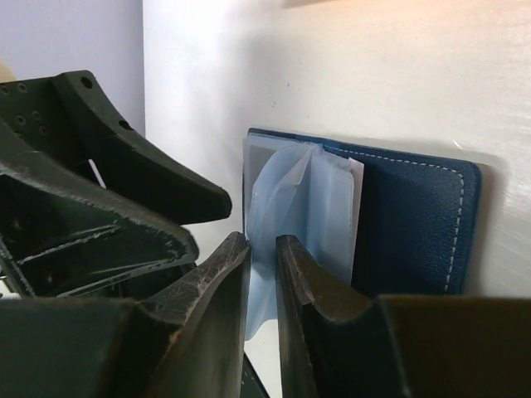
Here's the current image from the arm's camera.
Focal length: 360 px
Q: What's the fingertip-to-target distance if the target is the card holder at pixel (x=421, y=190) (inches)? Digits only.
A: 2.6
